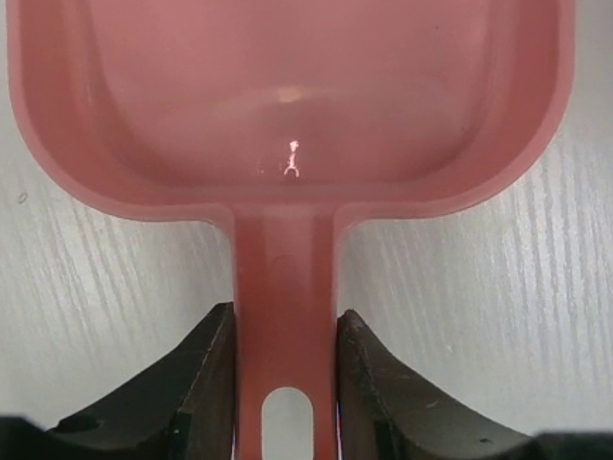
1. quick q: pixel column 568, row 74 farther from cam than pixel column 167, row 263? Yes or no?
No
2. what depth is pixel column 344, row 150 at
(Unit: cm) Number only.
16.3
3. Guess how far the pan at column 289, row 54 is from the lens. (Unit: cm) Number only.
16.1
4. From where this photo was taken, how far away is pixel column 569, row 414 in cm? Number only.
17.3
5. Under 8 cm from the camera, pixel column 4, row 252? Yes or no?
No
